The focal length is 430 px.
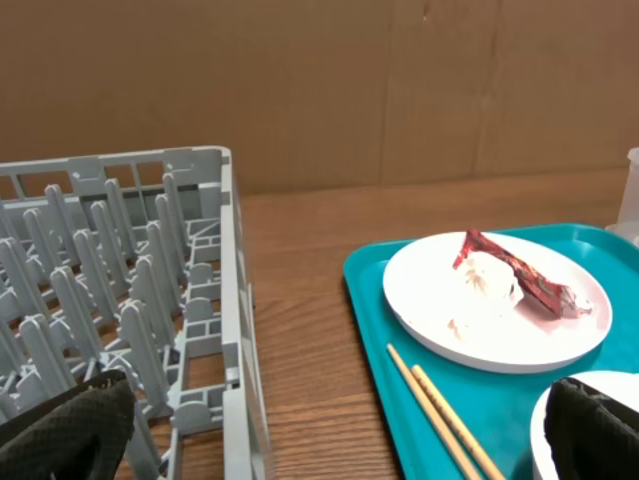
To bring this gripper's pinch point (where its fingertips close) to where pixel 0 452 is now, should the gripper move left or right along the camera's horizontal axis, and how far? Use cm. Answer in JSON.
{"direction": "left", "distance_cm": 4.9}

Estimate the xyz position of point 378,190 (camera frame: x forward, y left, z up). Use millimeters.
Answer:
(622, -86, 72)

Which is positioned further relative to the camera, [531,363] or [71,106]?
[71,106]

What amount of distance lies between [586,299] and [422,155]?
1.057ft

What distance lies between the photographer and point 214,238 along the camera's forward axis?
1.457 ft

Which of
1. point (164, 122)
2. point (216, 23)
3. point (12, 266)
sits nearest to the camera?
point (12, 266)

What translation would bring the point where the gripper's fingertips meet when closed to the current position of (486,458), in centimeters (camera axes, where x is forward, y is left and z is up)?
(15.7, -9.6, -9.6)

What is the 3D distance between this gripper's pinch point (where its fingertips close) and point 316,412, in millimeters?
217

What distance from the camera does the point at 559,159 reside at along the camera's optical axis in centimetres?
64.8

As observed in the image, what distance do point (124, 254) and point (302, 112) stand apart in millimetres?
279

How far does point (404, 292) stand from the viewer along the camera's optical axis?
0.38 m

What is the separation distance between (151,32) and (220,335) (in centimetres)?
37.4

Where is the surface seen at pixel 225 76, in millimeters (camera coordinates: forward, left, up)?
(539, 115, 201)

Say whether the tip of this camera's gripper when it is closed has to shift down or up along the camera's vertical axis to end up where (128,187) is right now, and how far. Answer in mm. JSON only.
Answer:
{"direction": "up", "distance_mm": 93}

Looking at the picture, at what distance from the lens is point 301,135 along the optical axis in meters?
0.59

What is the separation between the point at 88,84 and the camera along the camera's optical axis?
20.87 inches

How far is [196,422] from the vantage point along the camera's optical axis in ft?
0.88

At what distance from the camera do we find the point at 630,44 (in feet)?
1.87

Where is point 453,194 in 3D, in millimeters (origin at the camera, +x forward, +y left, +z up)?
(599, -188, 64)

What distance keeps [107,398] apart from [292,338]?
278mm

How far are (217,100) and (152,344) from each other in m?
0.37

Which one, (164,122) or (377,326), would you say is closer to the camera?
(377,326)

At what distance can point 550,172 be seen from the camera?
2.153 feet

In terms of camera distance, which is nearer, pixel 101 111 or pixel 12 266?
pixel 12 266

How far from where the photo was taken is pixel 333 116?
0.58 m

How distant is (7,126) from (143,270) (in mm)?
403

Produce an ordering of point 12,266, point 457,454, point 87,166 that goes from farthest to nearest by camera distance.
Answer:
point 87,166 → point 12,266 → point 457,454
